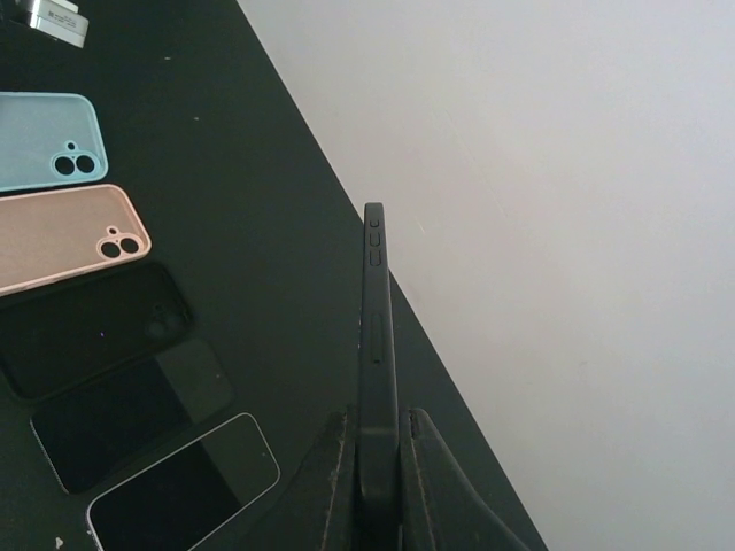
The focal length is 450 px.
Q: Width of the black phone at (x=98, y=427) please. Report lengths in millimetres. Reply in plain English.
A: That'd be about 67mm.
